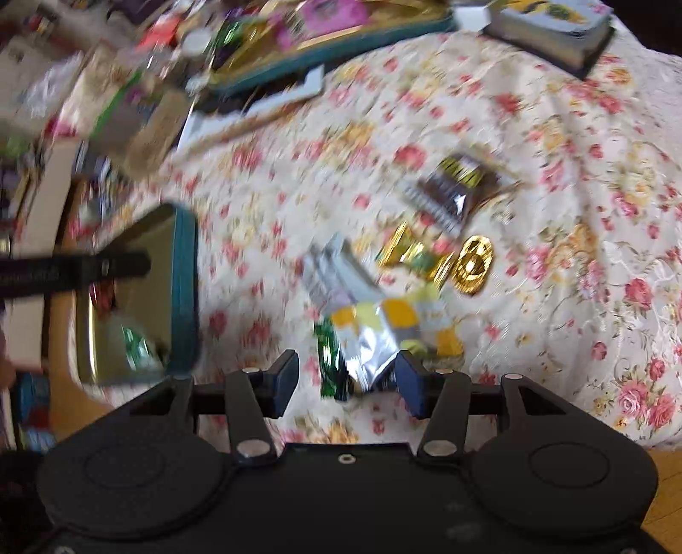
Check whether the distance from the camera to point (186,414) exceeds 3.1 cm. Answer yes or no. yes
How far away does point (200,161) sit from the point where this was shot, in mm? 354 mm, roughly.
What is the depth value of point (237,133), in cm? About 33.2 cm from the camera.
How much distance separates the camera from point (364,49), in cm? It's roughly 27.3 cm from the lens.
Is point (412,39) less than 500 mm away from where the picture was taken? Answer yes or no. yes
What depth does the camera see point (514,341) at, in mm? It's roughly 188 mm from the lens.
